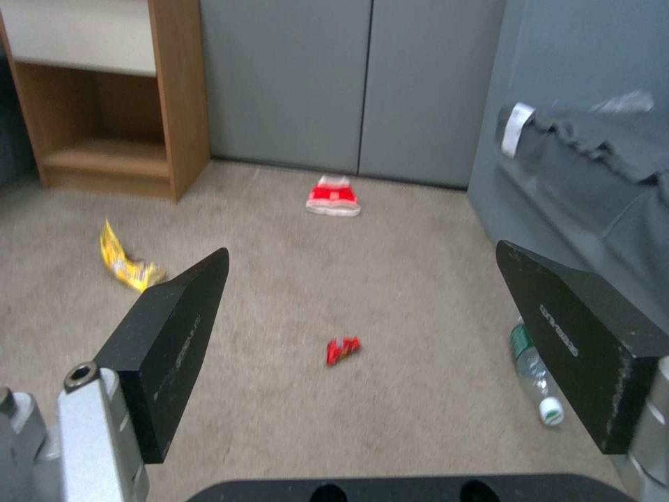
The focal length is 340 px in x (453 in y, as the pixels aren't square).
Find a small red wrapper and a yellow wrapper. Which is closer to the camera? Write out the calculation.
Small red wrapper: pixel (340, 347), depth ≈ 59.2 cm
Yellow wrapper: pixel (136, 274), depth ≈ 68.2 cm
Comparison: 59.2 < 68.2
Closer: small red wrapper
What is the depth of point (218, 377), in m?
0.54
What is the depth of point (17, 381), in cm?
51.7
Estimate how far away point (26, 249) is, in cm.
76.3
